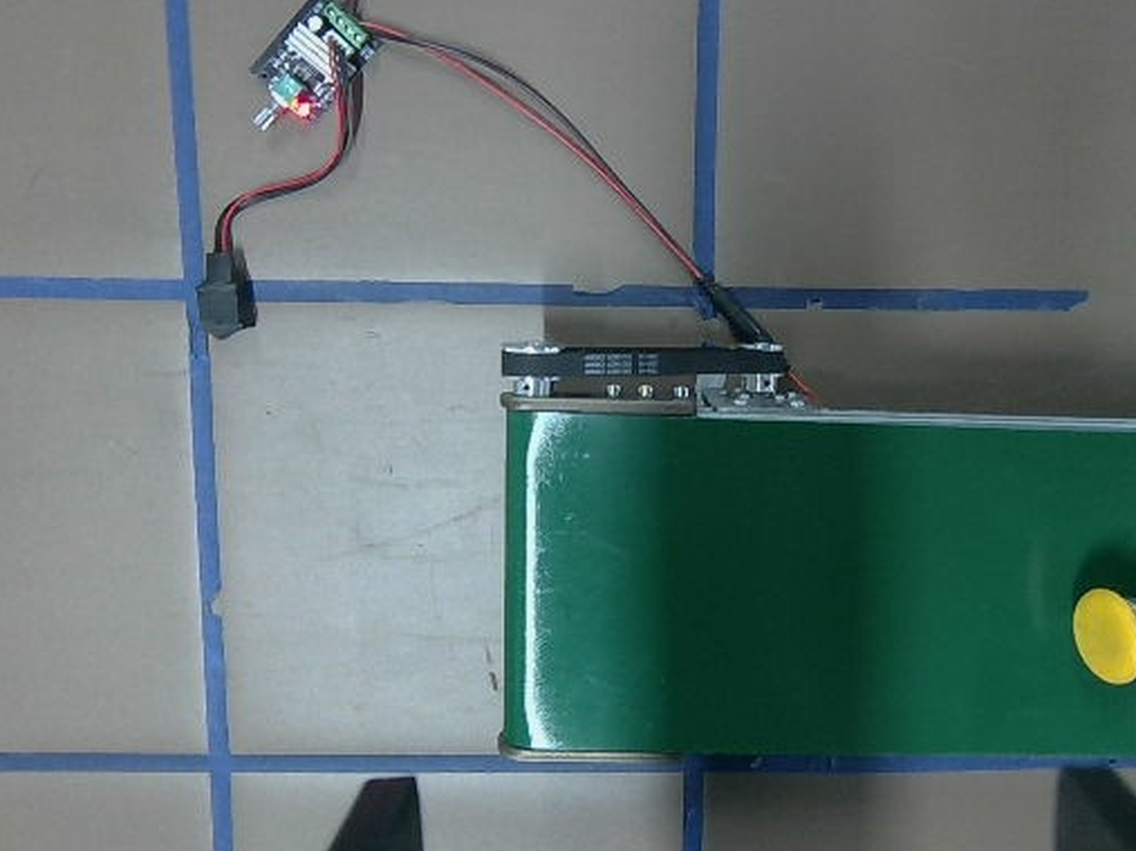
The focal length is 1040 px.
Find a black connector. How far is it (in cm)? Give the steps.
Location: (227, 290)
Edges: (218, 254), (231, 334)
Size in the image = sqrt((231 - 218)^2 + (334 - 254)^2) = 81 px
Real size ≈ 3.7 cm
Depth = focal length * real size / size in the image = 1040 * 3.7 / 81 = 47.5 cm
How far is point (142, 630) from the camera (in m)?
0.510
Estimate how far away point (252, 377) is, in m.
0.492
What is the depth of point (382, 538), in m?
0.507
